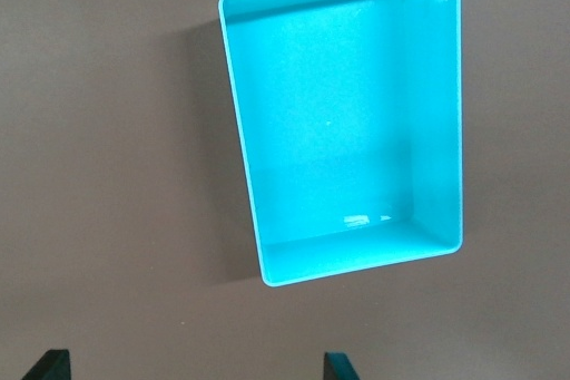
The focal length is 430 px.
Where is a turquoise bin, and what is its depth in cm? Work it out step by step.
Location: (344, 58)
Opposite edges: (241, 138), (460, 103)
Size in the image = sqrt((460 - 241)^2 + (138 - 103)^2) = 222 px
True size: about 25.4 cm
Depth = focal length * true size / size in the image = 430 * 25.4 / 222 = 49.2 cm
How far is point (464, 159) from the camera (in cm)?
57.6
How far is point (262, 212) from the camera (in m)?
0.580
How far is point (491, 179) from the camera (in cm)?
58.5
